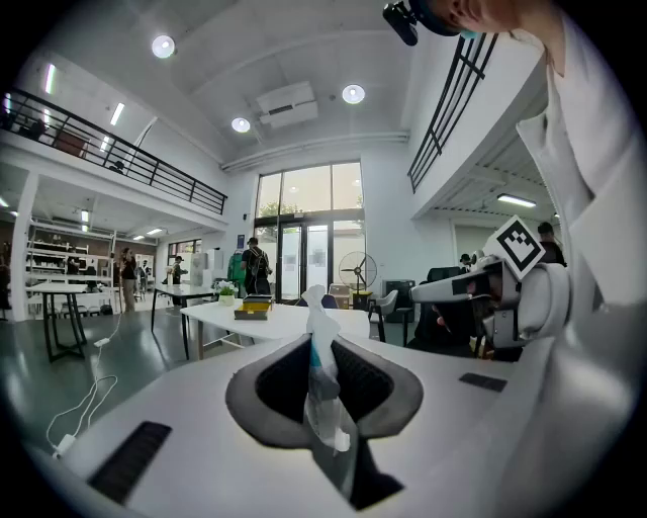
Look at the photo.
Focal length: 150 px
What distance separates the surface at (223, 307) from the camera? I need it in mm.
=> 987 mm
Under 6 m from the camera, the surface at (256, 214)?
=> yep
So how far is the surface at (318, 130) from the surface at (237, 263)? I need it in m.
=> 4.513 m
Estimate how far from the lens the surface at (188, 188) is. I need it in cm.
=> 332.9 cm
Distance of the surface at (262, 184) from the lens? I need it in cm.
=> 490.7 cm
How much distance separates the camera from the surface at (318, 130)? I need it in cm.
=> 382.1 cm
